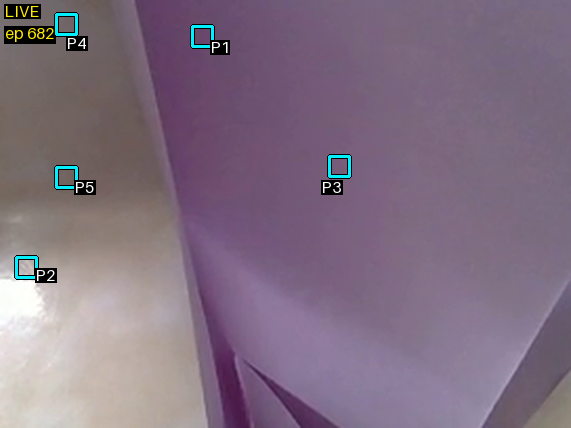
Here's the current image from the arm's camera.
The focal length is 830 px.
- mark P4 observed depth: 10.3 cm
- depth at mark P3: 13.4 cm
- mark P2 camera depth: 11.4 cm
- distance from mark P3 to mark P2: 5.1 cm
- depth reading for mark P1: 11.3 cm
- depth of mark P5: 11.2 cm
